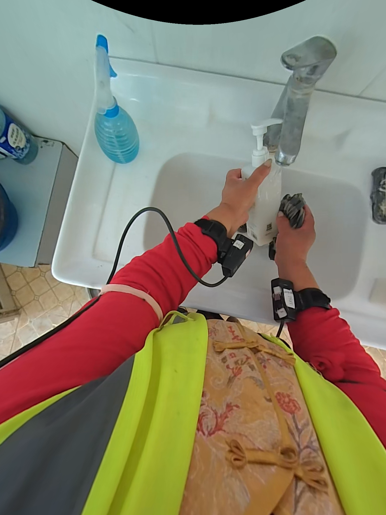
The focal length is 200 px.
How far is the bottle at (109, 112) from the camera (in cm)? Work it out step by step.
Edge pixels: (96, 38), (136, 157)
Actual size ~ 22.7 cm
Apparent size = sqrt((136 - 96)**2 + (157 - 38)**2) = 126 px
Depth = focal length * actual size / apparent size = 200 * 22.7 / 126 = 36.0 cm
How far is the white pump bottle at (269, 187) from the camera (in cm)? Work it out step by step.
Edge pixels: (262, 121), (261, 246)
Actual size ~ 25.7 cm
Apparent size = sqrt((262 - 261)**2 + (246 - 121)**2) = 125 px
Depth = focal length * actual size / apparent size = 200 * 25.7 / 125 = 41.1 cm
